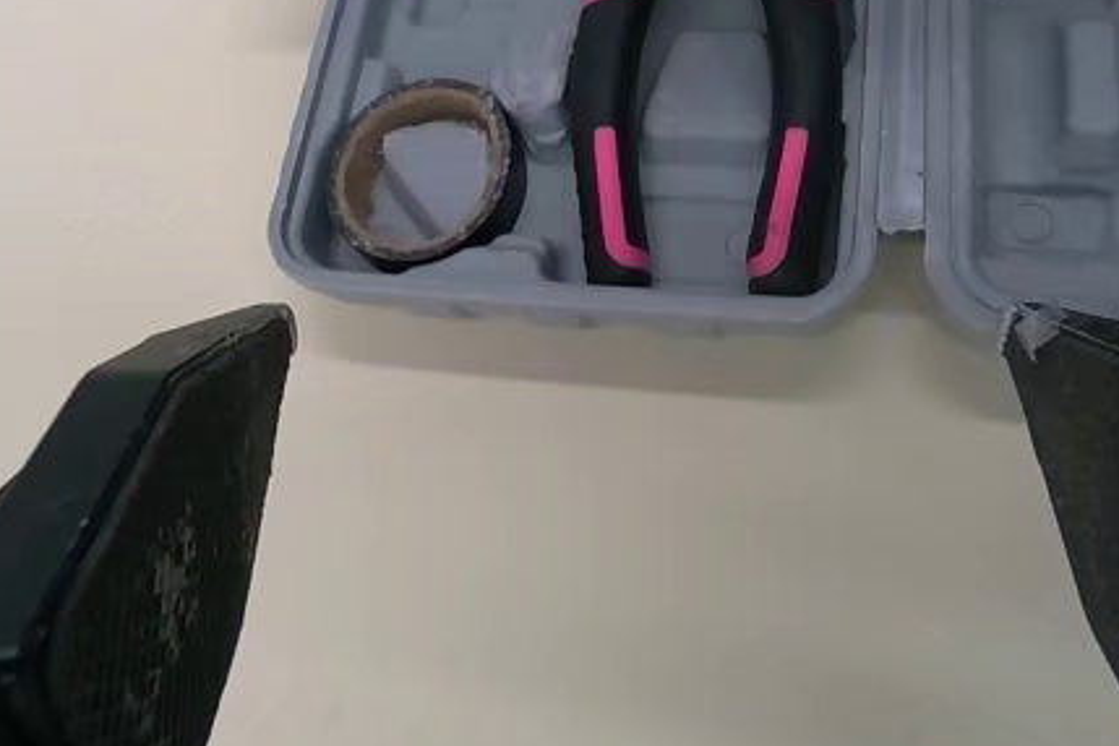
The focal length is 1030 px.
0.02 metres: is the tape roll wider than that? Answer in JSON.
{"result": true}

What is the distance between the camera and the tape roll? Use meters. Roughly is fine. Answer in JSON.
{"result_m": 0.22}

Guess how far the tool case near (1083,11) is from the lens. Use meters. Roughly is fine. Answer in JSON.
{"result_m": 0.20}

